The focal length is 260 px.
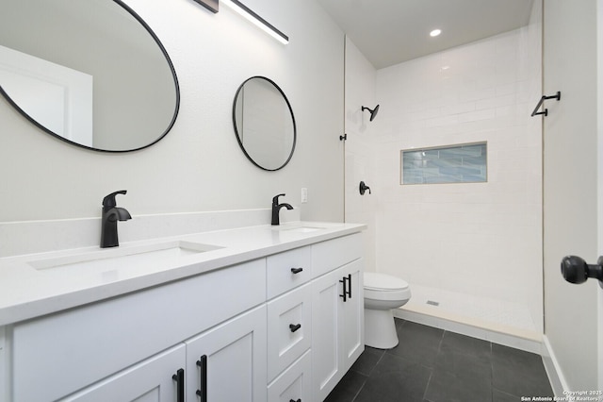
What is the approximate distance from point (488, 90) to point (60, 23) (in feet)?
10.3

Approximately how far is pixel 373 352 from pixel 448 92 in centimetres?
257

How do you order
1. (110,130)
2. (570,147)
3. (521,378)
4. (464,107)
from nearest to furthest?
(110,130), (570,147), (521,378), (464,107)

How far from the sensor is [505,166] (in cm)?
248

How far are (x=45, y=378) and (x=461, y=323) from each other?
2.42m

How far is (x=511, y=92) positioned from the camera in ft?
8.04

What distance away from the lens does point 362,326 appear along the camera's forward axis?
1611 mm

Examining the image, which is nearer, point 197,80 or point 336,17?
point 197,80

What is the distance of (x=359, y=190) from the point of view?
275cm

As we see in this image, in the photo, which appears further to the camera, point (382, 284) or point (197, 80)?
point (382, 284)

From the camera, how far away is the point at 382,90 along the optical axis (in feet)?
10.3

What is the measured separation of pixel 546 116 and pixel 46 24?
101 inches

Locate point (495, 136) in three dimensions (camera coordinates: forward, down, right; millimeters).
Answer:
(2531, -617, 1850)

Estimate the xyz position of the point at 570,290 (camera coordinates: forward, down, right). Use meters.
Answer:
(1.25, 0.42, 1.27)

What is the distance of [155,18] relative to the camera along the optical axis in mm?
1118

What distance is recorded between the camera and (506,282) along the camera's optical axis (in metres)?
2.49

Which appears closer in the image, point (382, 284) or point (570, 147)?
point (570, 147)

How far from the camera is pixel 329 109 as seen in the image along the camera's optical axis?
7.39ft

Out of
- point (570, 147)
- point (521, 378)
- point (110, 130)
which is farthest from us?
point (521, 378)

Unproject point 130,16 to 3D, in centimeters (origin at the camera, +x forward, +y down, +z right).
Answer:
(104, -73, -67)

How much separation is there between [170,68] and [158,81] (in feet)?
0.27

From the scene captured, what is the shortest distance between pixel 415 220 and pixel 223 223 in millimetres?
2307

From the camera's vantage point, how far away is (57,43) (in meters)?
0.88
